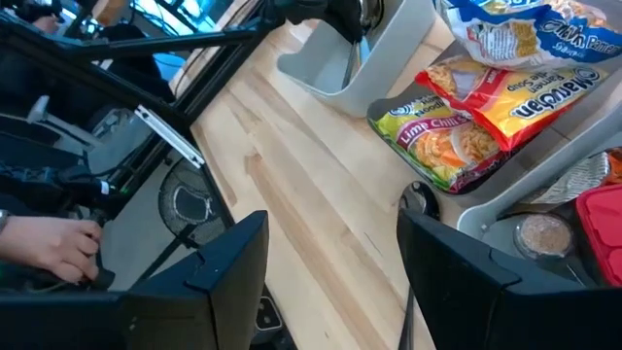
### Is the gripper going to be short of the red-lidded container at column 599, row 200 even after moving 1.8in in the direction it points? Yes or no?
yes

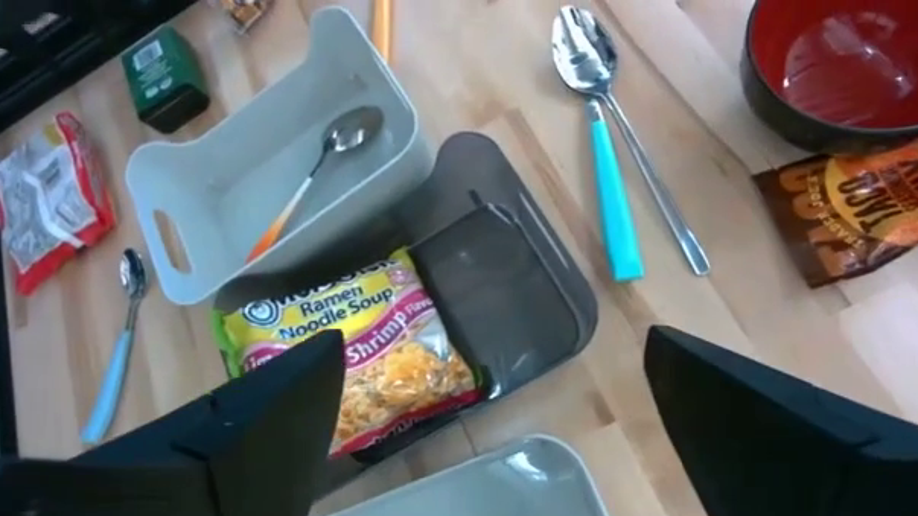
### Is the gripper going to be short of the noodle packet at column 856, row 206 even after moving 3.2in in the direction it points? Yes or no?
yes

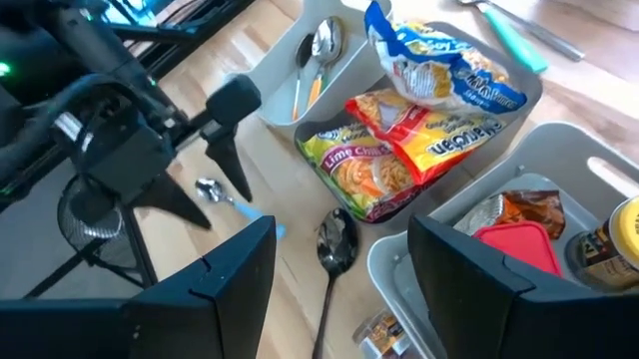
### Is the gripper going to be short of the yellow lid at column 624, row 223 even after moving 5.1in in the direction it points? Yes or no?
no

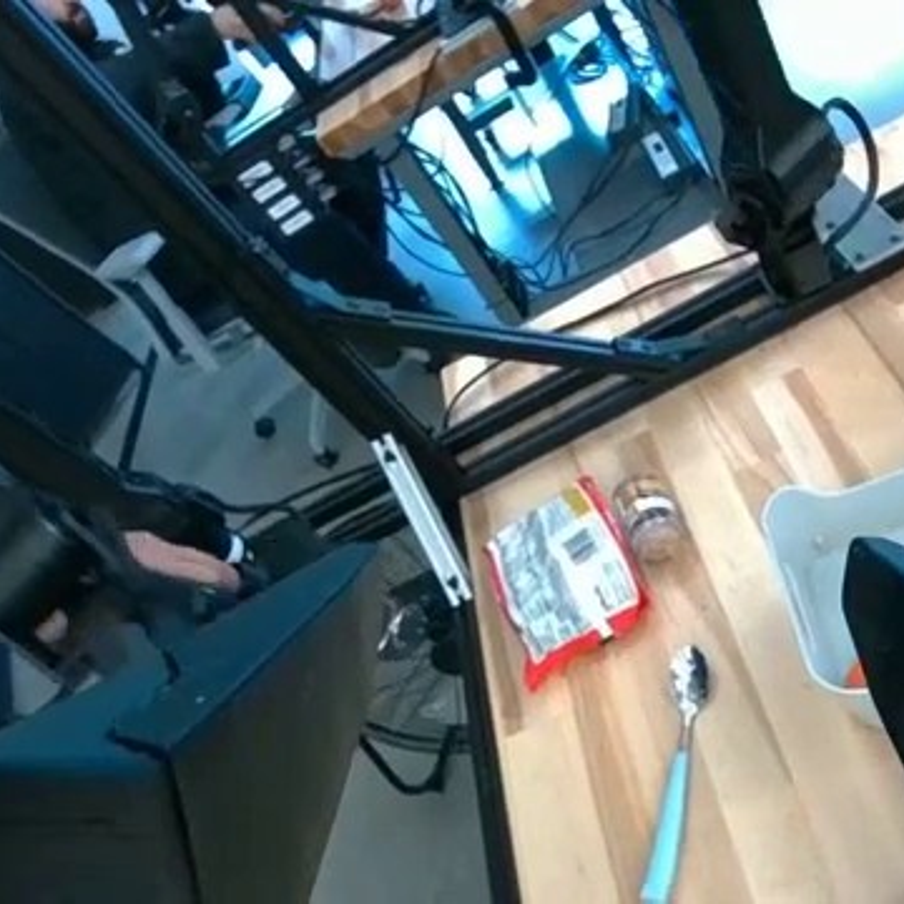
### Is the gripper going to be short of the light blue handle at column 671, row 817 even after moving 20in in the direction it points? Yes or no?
no

